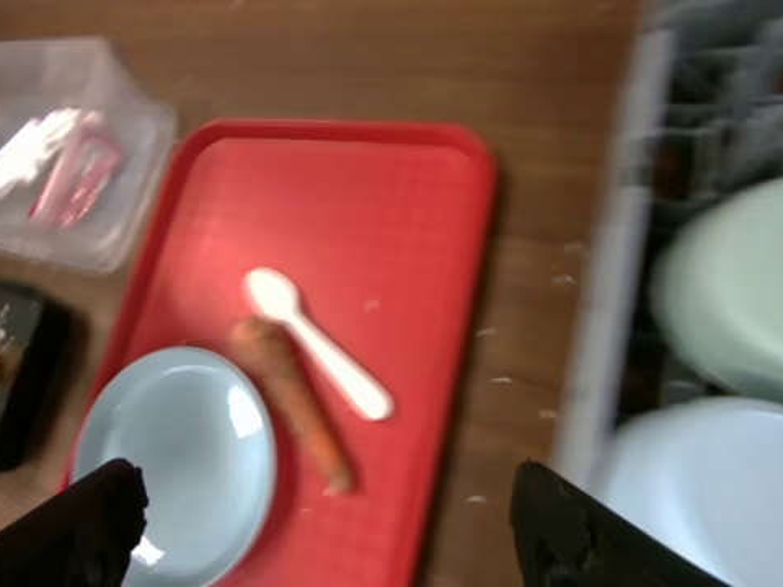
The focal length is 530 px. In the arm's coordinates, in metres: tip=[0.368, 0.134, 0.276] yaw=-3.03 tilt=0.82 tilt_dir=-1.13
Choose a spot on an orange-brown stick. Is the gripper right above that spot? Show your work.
Orange-brown stick: pixel (261, 349)
Where the gripper would land: (465, 478)
Offset right in the picture ≈ -0.136 m
Offset up in the picture ≈ 0.088 m
Picture right, in the arm's axes = (cos(yaw), sin(yaw)) = (cos(-3.03), sin(-3.03)) = (-0.994, -0.111)
Picture up, in the arm's axes = (-sin(yaw), cos(yaw)) = (0.111, -0.994)
Move = offset right × picture right + offset up × picture up = -0.136 × (-0.994, -0.111) + 0.088 × (0.111, -0.994) = (0.145, -0.072) m
Goal = tip + move = (0.368, 0.134) + (0.145, -0.072) = (0.513, 0.062) m
Distance to move = √(0.145² + (-0.072)²) = 0.162 m
Lined up (within 0.02 m)? 0.162 ≥ 0.02, so no
